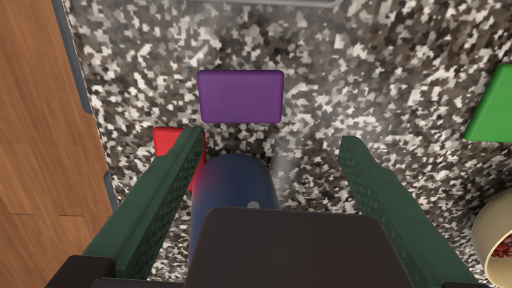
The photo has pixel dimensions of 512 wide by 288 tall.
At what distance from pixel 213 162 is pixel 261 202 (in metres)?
0.06

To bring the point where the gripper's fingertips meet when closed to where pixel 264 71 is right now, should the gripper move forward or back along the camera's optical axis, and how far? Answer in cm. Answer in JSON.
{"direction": "forward", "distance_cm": 2.2}

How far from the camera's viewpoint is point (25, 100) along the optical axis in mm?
1210

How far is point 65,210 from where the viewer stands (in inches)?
60.76

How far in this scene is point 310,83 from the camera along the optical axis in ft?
0.66

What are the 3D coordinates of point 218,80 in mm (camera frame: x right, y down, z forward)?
(-25, -43, 191)

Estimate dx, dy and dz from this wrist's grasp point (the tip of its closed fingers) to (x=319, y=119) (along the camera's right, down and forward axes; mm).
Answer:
(40, -19, 47)

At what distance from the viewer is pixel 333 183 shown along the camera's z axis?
0.25 m

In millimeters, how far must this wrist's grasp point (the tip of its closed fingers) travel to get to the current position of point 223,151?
71

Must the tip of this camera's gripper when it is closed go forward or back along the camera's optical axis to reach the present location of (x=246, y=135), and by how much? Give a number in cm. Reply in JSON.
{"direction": "forward", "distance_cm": 5.4}

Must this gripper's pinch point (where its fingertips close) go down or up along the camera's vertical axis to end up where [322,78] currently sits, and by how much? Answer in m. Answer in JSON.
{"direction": "up", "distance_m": 0.046}

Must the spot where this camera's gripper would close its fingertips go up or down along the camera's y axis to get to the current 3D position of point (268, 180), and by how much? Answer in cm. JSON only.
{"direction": "down", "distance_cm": 2.8}

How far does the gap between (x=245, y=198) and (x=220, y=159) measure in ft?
0.16

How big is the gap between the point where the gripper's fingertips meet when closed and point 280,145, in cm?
6.0

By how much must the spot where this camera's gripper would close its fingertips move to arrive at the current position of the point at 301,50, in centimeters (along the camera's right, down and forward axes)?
(2.2, -6.3, 2.1)

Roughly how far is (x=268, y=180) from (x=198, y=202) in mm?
55

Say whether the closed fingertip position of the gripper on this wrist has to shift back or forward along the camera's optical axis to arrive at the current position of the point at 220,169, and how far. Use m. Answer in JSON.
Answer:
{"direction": "forward", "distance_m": 0.041}

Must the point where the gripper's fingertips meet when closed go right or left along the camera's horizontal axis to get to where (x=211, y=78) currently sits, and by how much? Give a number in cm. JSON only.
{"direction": "left", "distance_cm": 3.9}

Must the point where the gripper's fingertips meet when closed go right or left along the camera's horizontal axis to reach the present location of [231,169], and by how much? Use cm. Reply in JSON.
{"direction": "left", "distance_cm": 2.7}

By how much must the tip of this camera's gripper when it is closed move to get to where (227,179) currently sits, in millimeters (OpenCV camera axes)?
(-29, 25, 30)
